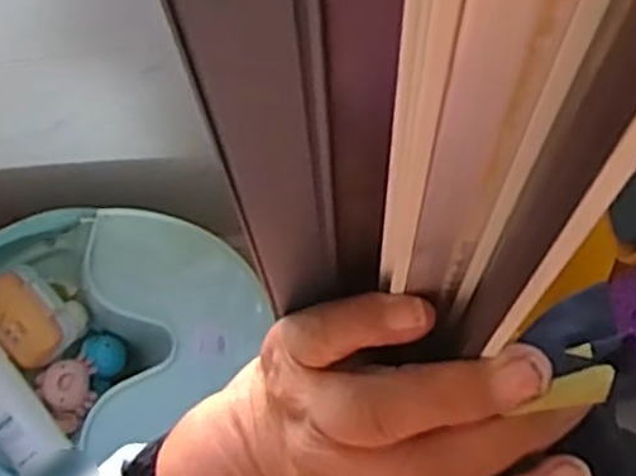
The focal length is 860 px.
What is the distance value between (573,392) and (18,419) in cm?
97.1

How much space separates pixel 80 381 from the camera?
114.1 centimetres

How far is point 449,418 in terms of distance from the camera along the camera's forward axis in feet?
0.767

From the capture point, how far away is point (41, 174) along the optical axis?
1.198 meters

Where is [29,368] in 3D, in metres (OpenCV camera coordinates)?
(-0.347, 0.155, 1.107)

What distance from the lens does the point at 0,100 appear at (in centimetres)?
104.9

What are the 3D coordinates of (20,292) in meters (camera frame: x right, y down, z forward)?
(-0.369, 0.064, 1.133)

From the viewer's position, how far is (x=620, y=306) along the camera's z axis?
995mm

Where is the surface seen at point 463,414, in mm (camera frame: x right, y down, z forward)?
(40, 47, 233)

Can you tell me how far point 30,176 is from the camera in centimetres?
119.5

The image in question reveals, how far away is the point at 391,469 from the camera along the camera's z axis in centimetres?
24.8

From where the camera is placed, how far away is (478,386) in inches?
9.07

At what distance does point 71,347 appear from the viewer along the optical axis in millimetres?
1155
